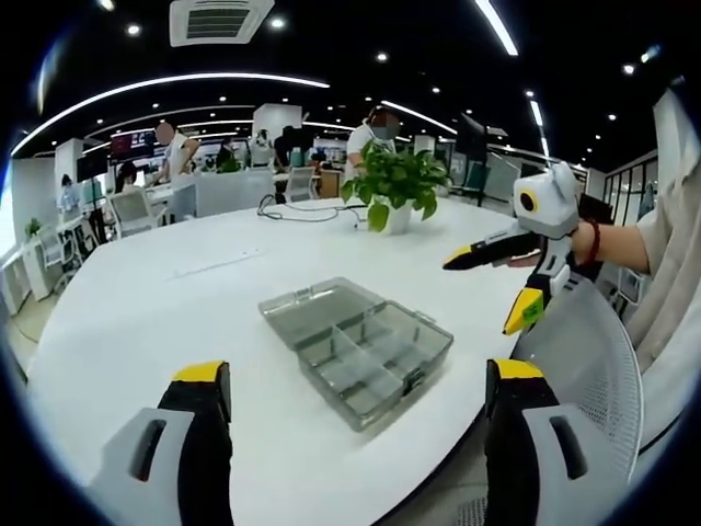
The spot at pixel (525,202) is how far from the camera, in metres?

0.200 m.

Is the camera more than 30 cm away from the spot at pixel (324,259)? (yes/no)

Yes.

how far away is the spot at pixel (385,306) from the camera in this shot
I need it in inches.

12.9 in.

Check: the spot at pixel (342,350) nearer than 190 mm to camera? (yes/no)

No.

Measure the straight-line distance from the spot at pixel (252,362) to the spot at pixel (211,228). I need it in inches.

27.7 in.

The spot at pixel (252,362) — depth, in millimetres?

255 mm.

